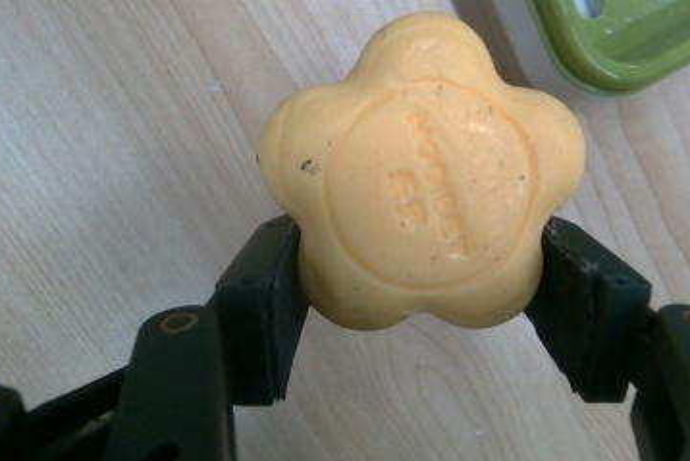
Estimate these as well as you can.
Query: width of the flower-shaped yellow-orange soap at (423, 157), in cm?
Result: approx. 5.2 cm
